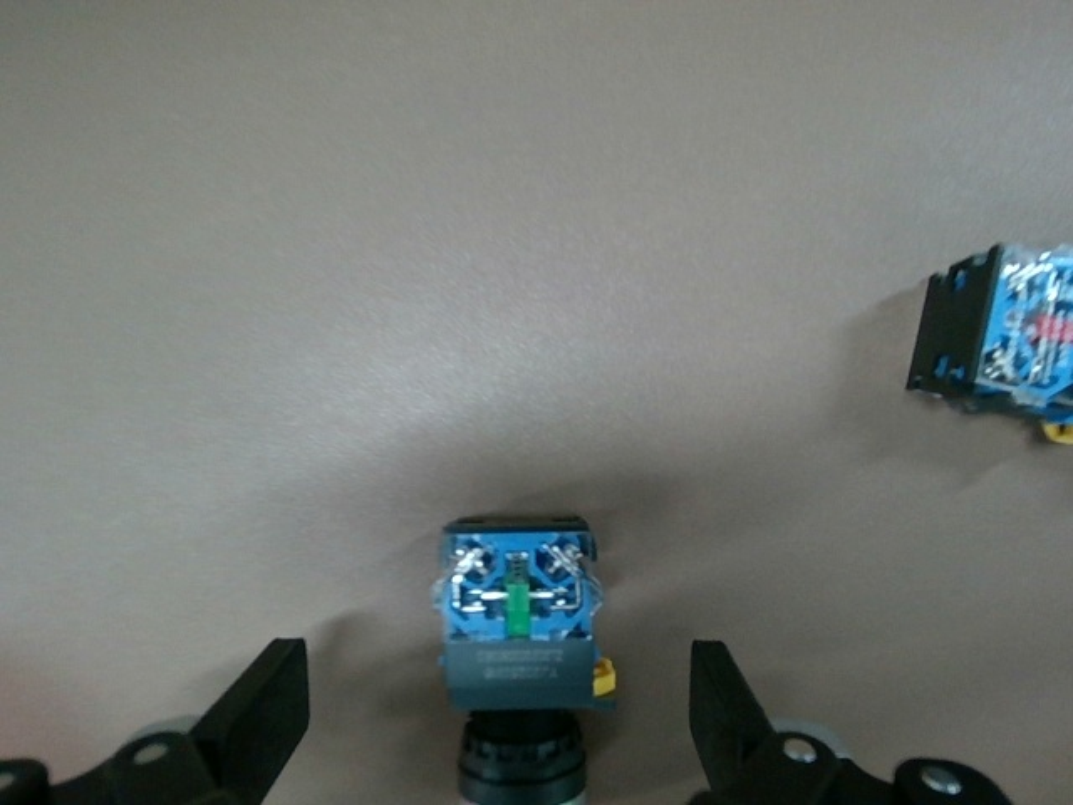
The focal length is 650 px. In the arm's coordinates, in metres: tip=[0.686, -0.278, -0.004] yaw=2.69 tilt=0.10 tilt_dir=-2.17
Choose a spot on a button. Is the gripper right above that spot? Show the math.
Button: at (517, 644)
Going straight down, the gripper lands at: (500, 655)
Error right in the image ≈ 0.005 m
Error up in the image ≈ 0.009 m
Image right, in the arm's axes = (cos(yaw), sin(yaw)) = (cos(2.69), sin(2.69)) = (-0.900, 0.436)
Image up, in the arm's axes = (-sin(yaw), cos(yaw)) = (-0.436, -0.900)
Move = error right * image right + error up * image up = 0.005 * (-0.900, 0.436) + 0.009 * (-0.436, -0.900) = (-0.008, -0.006) m
Target = tip + move = (0.686, -0.278) + (-0.008, -0.006) = (0.678, -0.284) m
Distance to move = sqrt((-0.008)^2 + (-0.006)^2) = 0.010 m
Lined up (within 0.02 m)? 0.010 < 0.02, so yes
